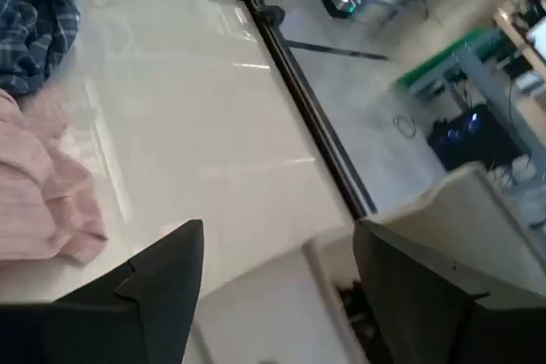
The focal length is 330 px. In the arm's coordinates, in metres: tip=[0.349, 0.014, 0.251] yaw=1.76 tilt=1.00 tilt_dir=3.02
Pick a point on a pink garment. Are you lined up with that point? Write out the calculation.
Pink garment: pixel (13, 211)
Where the gripper would land, going straight down: (145, 339)
Error right in the image ≈ -0.119 m
Error up in the image ≈ 0.066 m
Image right, in the arm's axes = (cos(yaw), sin(yaw)) = (cos(1.76), sin(1.76)) = (-0.188, 0.982)
Image up, in the arm's axes = (-sin(yaw), cos(yaw)) = (-0.982, -0.188)
Move = error right × image right + error up × image up = -0.119 × (-0.188, 0.982) + 0.066 × (-0.982, -0.188) = (-0.042, -0.129) m
Goal = tip + move = (0.349, 0.014) + (-0.042, -0.129) = (0.307, -0.115) m
Distance to move = √((-0.042)² + (-0.129)²) = 0.136 m
Lined up (within 0.02 m)? 0.136 ≥ 0.02, so no
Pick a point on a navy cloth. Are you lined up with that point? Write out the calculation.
Navy cloth: pixel (0, 40)
Where the gripper would land, going straight down: (145, 339)
Error right in the image ≈ -0.185 m
Error up in the image ≈ 0.233 m
Image right, in the arm's axes = (cos(yaw), sin(yaw)) = (cos(1.76), sin(1.76)) = (-0.188, 0.982)
Image up, in the arm's axes = (-sin(yaw), cos(yaw)) = (-0.982, -0.188)
Move = error right × image right + error up × image up = -0.185 × (-0.188, 0.982) + 0.233 × (-0.982, -0.188) = (-0.194, -0.225) m
Goal = tip + move = (0.349, 0.014) + (-0.194, -0.225) = (0.155, -0.211) m
Distance to move = √((-0.194)² + (-0.225)²) = 0.297 m
Lined up (within 0.02 m)? 0.297 ≥ 0.02, so no
